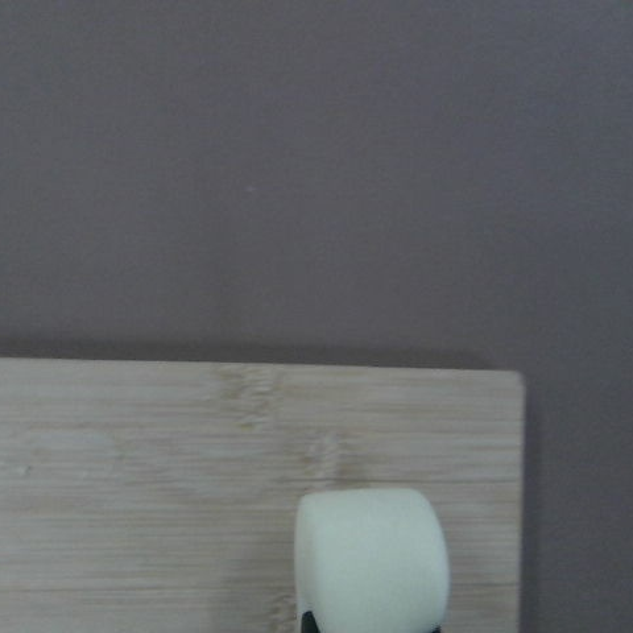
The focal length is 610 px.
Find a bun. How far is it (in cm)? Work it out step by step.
Pixel: (372, 561)
Edge pixels: (294, 560), (449, 560)
Size in the image = 449 - 294 = 155 px
Real size ≈ 3.6 cm
Depth = focal length × real size / size in the image = 610 × 3.6 / 155 = 14.2 cm
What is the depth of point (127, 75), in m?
0.205
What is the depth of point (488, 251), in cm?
21.4
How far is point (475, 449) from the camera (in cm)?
19.1
